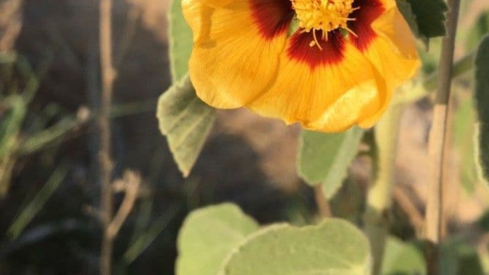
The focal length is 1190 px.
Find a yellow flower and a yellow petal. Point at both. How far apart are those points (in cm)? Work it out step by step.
Yellow flower: pixel (305, 17), depth ~ 23.2 cm
Yellow petal: pixel (321, 93), depth ~ 22.3 cm
Offset across the image ~ 1.4 cm
Depth offset = 23.2 - 22.3 = 0.9 cm
Distance = sqrt(offset across the image**2 + depth offset**2) = sqrt(1.4**2 + 0.9**2) = 1.7 cm
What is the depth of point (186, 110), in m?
0.240
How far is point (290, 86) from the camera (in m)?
0.226
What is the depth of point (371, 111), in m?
0.214
